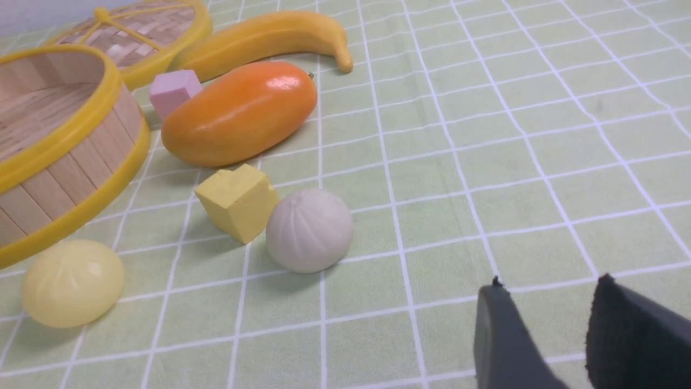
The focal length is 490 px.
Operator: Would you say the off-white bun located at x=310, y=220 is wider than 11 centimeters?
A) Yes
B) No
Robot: B
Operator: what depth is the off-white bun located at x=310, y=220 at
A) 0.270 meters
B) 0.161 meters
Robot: A
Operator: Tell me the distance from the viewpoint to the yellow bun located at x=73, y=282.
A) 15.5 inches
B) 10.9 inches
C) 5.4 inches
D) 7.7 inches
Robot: B
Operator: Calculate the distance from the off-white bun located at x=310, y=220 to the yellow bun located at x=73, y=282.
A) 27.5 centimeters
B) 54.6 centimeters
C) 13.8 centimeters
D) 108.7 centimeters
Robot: C
